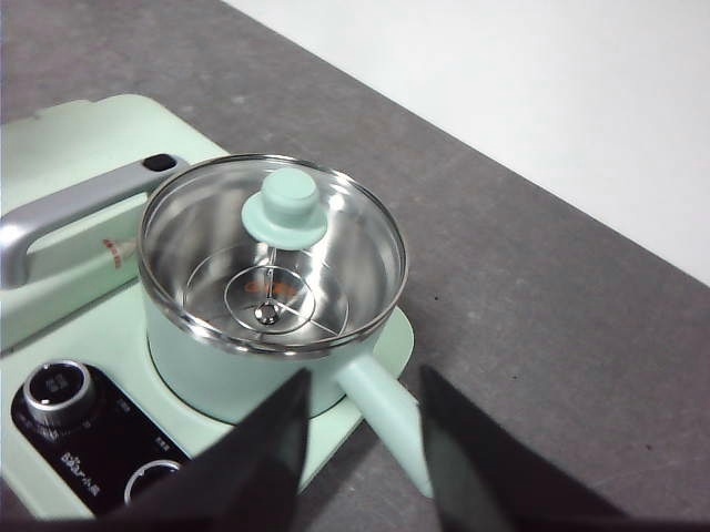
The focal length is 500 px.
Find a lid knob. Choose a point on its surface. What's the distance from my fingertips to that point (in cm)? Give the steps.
Where the fingertips would meet: pixel (367, 384), depth ~ 12.3 cm
Lid knob: pixel (284, 216), depth ~ 27.1 cm
Forward = object depth - fingertip depth = 27.1 - 12.3 = 14.8 cm
Right of the fingertips ~ -4.4 cm
Down from the fingertips ~ -5.6 cm
Straight-line distance = sqrt(forward**2 + right**2 + down**2) = sqrt(14.8**2 + (-4.4)**2 + (-5.6)**2) = 16.4 cm
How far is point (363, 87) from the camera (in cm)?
76.7
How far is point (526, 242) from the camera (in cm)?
60.3
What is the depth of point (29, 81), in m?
0.57
